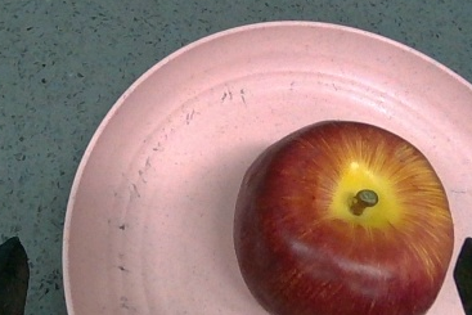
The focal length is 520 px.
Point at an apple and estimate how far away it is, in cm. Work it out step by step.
Location: (345, 235)
Edges: (233, 232), (453, 232)
Size in the image = 453 - 233 = 220 px
Real size ~ 7.3 cm
Depth = focal length * real size / size in the image = 520 * 7.3 / 220 = 17.3 cm
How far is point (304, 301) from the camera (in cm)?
16.5
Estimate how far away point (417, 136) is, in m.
0.264
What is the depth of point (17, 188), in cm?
23.7
